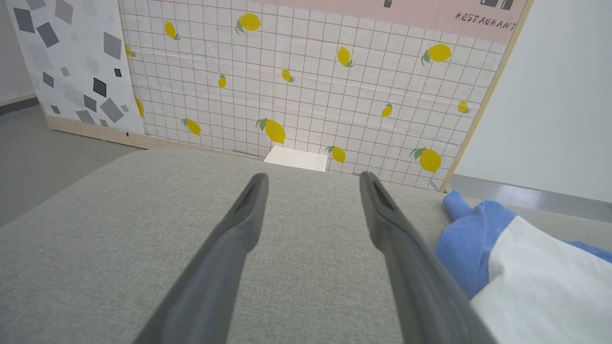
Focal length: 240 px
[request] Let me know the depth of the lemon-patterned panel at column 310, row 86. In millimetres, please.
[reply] Around 797 millimetres
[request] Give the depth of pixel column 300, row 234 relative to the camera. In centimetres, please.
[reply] Around 25.7 centimetres
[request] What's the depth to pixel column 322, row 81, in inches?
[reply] Around 30.9 inches
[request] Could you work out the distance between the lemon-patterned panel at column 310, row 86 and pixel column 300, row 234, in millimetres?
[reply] Around 639 millimetres
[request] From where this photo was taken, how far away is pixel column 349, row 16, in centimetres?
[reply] Around 68.5 centimetres
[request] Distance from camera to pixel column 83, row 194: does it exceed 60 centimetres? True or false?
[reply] False
